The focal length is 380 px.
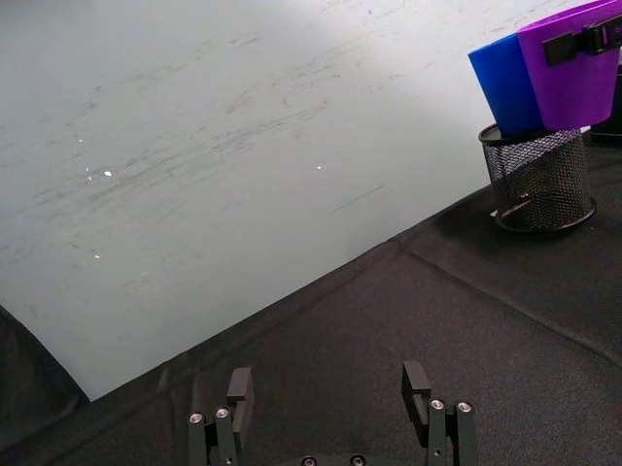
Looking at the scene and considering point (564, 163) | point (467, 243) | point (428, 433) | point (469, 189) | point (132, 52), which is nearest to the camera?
point (428, 433)

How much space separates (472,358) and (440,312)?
0.190 ft

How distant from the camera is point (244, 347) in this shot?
1.262ft

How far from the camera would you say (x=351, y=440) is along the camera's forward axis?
25.3 cm

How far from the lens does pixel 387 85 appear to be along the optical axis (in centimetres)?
68.5

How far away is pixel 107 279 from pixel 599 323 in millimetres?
656

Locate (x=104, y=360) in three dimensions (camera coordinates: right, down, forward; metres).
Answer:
(-0.368, 0.237, 0.672)

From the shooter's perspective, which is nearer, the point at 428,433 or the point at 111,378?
the point at 428,433

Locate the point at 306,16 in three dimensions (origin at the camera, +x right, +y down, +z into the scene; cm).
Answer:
(-0.9, -33.8, 61.0)

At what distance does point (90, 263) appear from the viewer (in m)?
0.62

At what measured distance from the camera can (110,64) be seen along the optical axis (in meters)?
0.55

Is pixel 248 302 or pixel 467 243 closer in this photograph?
pixel 467 243

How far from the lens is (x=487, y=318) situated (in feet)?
0.98

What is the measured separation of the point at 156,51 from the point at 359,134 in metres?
0.35

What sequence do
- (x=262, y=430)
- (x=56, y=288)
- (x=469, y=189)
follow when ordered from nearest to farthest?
(x=262, y=430)
(x=56, y=288)
(x=469, y=189)

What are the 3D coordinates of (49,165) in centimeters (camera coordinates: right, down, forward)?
(-39.0, -9.1, 56.2)

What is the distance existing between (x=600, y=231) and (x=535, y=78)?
150mm

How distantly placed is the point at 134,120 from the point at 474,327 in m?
0.54

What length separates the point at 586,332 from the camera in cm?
25.8

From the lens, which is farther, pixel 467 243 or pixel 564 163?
pixel 467 243

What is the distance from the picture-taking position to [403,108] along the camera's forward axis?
0.71 meters

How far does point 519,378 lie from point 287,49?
1.840 ft

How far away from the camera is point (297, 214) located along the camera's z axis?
0.70 meters
